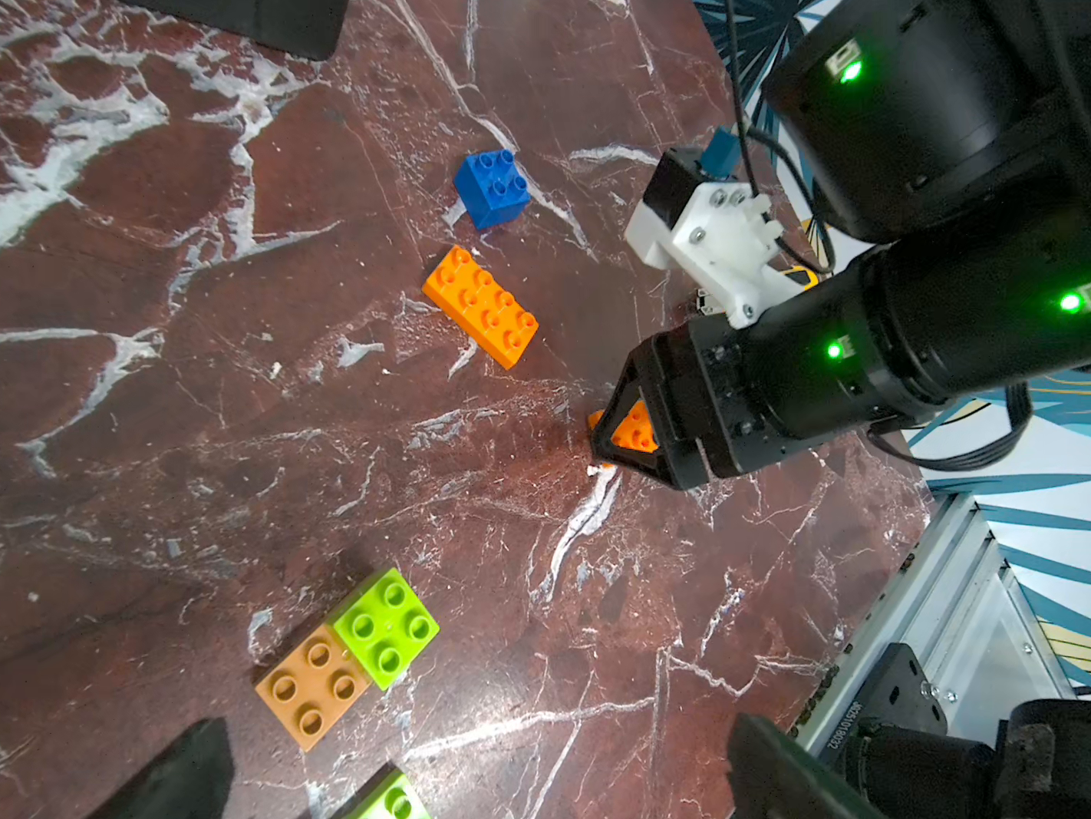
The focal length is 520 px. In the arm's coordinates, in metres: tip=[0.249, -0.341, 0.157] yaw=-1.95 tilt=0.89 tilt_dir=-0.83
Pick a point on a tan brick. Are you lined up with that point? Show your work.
Tan brick: at (312, 687)
Going straight down, the gripper lands at: (321, 673)
Gap right in the image ~ -0.003 m
Gap up in the image ~ -0.004 m
Image right, in the arm's axes = (cos(yaw), sin(yaw)) = (cos(-1.95), sin(-1.95)) = (-0.370, -0.929)
Image up, in the arm's axes = (-sin(yaw), cos(yaw)) = (0.929, -0.370)
Move = gap right * image right + gap up * image up = -0.003 * (-0.370, -0.929) + (-0.004) * (0.929, -0.370) = (-0.003, 0.004) m
New position = tip + move = (0.249, -0.341) + (-0.003, 0.004) = (0.246, -0.337) m
Distance to move = sqrt((-0.003)**2 + 0.004**2) = 0.005 m
Lined up (within 0.02 m)? 0.005 < 0.02, so yes
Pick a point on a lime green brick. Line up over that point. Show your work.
Lime green brick: at (389, 629)
Going straight down, the gripper lands at: (321, 673)
Gap right in the image ~ 0.021 m
Gap up in the image ~ 0.016 m
Image right, in the arm's axes = (cos(yaw), sin(yaw)) = (cos(-1.95), sin(-1.95)) = (-0.370, -0.929)
Image up, in the arm's axes = (-sin(yaw), cos(yaw)) = (0.929, -0.370)
Move = gap right * image right + gap up * image up = 0.021 * (-0.370, -0.929) + 0.016 * (0.929, -0.370) = (0.007, -0.025) m
New position = tip + move = (0.249, -0.341) + (0.007, -0.025) = (0.256, -0.366) m
Distance to move = sqrt(0.007**2 + (-0.025)**2) = 0.026 m
Lined up already (within 0.02 m)? 0.026 >= 0.02, so no
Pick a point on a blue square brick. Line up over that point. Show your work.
Blue square brick: at (492, 188)
Going straight down, the gripper lands at: (321, 673)
Gap right in the image ~ 0.068 m
Gap up in the image ~ 0.236 m
Image right, in the arm's axes = (cos(yaw), sin(yaw)) = (cos(-1.95), sin(-1.95)) = (-0.370, -0.929)
Image up, in the arm's axes = (-sin(yaw), cos(yaw)) = (0.929, -0.370)
Move = gap right * image right + gap up * image up = 0.068 * (-0.370, -0.929) + 0.236 * (0.929, -0.370) = (0.194, -0.150) m
New position = tip + move = (0.249, -0.341) + (0.194, -0.150) = (0.443, -0.491) m
Distance to move = sqrt(0.194**2 + (-0.150)**2) = 0.245 m
Lined up already (within 0.02 m)? 0.245 >= 0.02, so no
